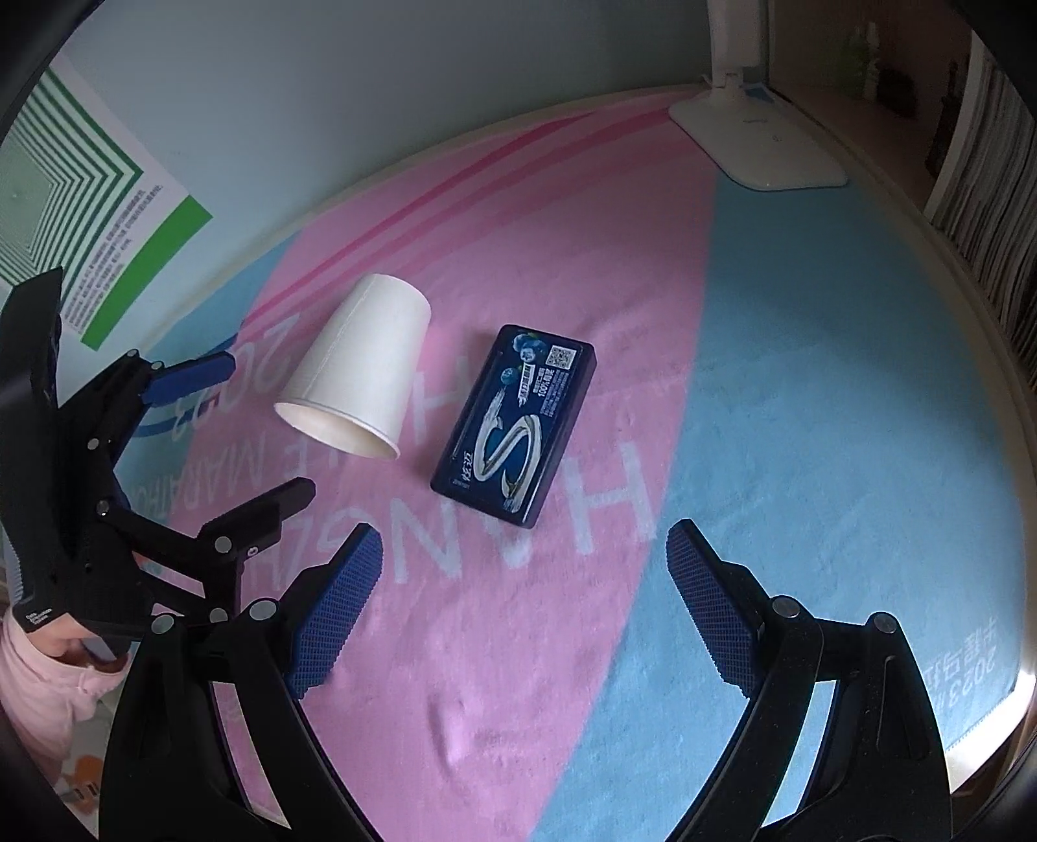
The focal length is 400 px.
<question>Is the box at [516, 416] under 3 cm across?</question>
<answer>no</answer>
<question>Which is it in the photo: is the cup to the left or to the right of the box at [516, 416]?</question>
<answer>left</answer>
